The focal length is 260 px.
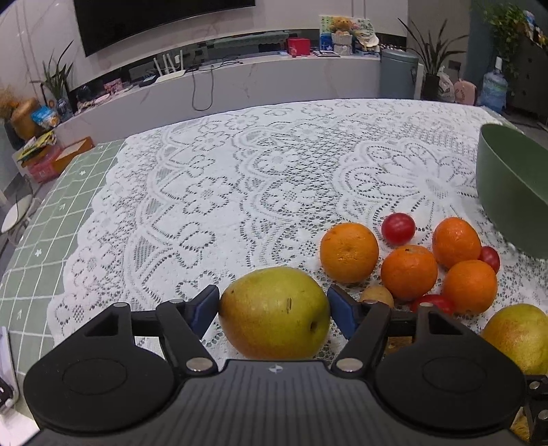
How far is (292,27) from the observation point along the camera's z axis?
4.521ft

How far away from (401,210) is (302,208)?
0.106 metres

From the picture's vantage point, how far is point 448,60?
1.561 metres

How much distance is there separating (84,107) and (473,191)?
2179 millimetres

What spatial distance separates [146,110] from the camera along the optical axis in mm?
1415

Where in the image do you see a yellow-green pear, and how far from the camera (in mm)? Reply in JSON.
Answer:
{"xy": [274, 312], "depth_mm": 118}

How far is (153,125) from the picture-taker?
59.03 inches

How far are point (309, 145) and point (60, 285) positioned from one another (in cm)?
37.4

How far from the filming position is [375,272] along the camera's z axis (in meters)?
0.201

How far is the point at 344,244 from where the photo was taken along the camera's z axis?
0.180m

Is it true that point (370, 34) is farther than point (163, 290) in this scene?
Yes

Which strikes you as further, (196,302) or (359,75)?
(359,75)

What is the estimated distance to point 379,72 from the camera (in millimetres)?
1439

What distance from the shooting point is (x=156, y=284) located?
20.9 centimetres

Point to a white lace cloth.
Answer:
[260,178]

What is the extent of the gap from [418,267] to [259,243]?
138mm

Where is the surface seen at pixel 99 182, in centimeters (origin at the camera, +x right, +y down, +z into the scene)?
(-29.2, -7.8, 34.8)

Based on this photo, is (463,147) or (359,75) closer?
(463,147)

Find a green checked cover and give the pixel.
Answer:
(51, 240)

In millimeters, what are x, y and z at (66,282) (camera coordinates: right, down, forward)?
(-235, 61, 213)
